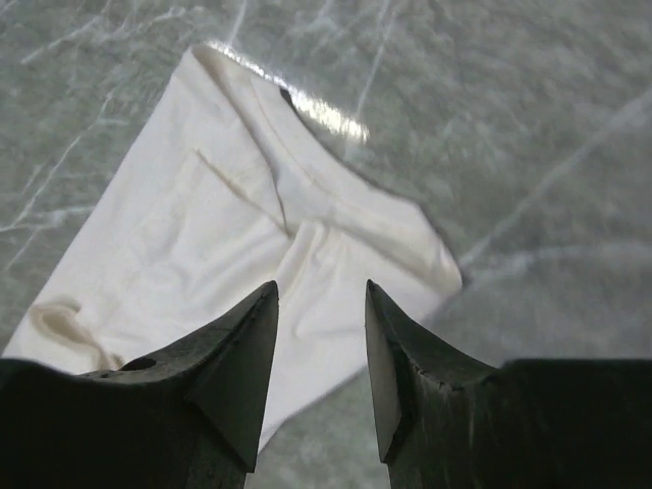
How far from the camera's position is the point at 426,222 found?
29.0 centimetres

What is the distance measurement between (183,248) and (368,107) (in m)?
0.185

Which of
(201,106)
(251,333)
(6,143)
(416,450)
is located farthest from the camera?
(6,143)

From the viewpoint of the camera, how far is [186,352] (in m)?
0.082

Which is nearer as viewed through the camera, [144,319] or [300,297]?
[300,297]

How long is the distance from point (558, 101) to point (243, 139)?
222 mm

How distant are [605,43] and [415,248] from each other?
0.178m

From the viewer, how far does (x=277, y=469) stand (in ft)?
1.137

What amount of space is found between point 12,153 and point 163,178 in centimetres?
14.8

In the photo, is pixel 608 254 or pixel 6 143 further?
pixel 6 143

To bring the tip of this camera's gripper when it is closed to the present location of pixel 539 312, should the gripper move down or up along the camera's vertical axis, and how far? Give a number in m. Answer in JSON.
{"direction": "down", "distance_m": 0.032}

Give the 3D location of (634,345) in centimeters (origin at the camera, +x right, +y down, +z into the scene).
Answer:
(20.9, 7.2, 27.6)

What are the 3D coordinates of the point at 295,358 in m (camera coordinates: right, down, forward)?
(-0.031, 0.094, 0.326)

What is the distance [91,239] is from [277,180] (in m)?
0.179

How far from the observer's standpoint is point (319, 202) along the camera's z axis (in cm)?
30.2

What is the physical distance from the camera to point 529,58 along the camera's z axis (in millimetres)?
261

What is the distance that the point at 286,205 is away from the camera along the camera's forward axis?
0.308m

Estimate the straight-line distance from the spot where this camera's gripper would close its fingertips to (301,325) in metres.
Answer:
0.180

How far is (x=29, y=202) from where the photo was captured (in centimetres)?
35.2

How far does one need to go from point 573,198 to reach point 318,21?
21.5 cm

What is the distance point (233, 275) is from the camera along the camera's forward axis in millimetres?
325

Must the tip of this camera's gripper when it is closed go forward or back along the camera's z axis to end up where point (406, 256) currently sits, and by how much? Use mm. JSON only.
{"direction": "forward", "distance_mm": 147}

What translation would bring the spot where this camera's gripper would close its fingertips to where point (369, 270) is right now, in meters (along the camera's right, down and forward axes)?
(0.032, 0.003, 0.154)

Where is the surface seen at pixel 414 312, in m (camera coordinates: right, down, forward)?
(0.060, 0.053, 0.302)

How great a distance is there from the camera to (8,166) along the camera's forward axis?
350 mm

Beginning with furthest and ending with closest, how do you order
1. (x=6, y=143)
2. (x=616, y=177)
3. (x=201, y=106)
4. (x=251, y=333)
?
(x=6, y=143) → (x=201, y=106) → (x=616, y=177) → (x=251, y=333)

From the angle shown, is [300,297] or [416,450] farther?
[300,297]
